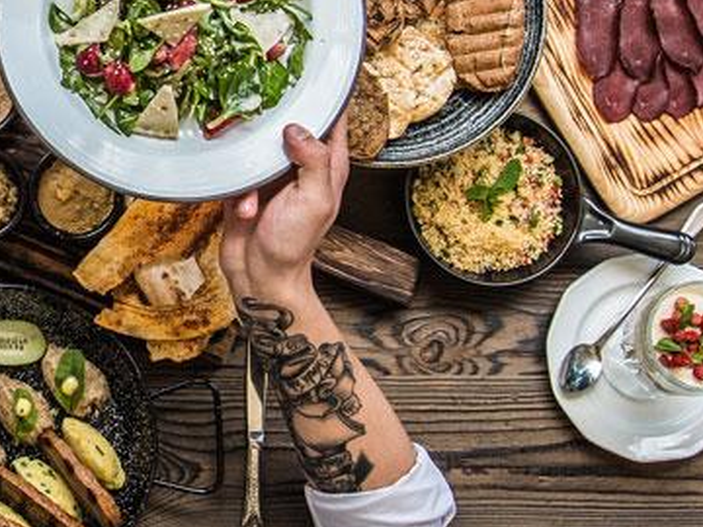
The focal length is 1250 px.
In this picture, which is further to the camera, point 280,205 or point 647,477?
point 647,477

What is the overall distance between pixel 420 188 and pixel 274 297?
16.2 inches

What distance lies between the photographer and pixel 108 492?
229 cm

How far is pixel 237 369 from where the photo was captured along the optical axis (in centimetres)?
243

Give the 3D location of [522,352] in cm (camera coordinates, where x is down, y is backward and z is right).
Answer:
(16, -256, 30)

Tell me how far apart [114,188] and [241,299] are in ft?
1.13

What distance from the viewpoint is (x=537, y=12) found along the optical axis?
7.89ft

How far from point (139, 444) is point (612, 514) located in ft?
2.94

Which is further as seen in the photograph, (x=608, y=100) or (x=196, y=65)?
(x=608, y=100)

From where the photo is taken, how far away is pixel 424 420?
2.52 m

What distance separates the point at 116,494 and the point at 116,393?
7.1 inches

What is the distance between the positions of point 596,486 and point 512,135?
670 millimetres

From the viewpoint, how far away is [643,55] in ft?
8.42

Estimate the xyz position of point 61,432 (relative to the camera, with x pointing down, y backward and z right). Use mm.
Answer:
(317, -2320, -533)

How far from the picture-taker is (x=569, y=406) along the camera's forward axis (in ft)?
8.35

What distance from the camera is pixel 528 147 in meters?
2.51

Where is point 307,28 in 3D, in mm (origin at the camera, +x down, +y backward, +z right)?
(-396, -2134, -72)

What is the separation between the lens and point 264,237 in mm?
2179

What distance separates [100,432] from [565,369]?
0.87 m

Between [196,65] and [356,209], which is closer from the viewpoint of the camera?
[196,65]

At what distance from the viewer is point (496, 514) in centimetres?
255
